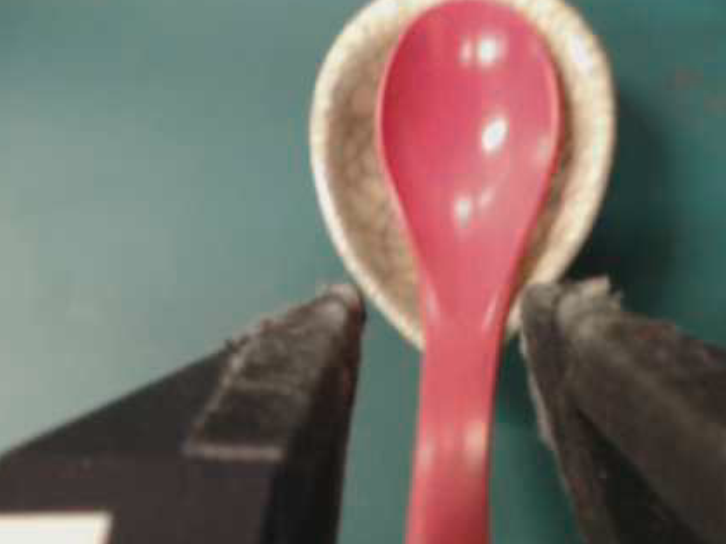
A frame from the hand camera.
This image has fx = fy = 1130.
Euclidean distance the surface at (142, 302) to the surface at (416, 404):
6.7 centimetres
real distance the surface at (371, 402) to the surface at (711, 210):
8.5 centimetres
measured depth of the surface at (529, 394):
23.2 centimetres
